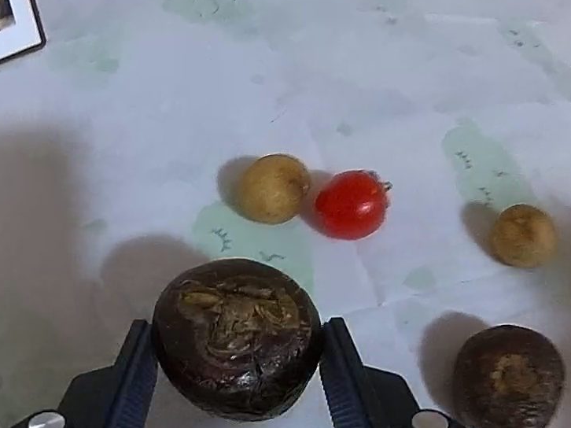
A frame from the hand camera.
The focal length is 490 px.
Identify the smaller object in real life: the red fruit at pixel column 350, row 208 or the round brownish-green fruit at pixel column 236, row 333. the red fruit
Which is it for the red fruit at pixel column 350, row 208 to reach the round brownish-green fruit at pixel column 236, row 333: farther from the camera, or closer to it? closer
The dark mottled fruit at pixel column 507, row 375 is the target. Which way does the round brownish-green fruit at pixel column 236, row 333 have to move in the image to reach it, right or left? right
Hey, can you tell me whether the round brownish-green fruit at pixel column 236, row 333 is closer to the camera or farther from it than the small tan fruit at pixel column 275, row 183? closer
